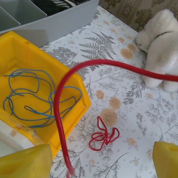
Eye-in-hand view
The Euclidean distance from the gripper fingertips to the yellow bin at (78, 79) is 169 mm.
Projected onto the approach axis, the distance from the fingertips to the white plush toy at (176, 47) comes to 288 mm.
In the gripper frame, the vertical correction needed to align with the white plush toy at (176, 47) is 18 mm up.
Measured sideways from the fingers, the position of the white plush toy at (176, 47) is 174 mm to the right.
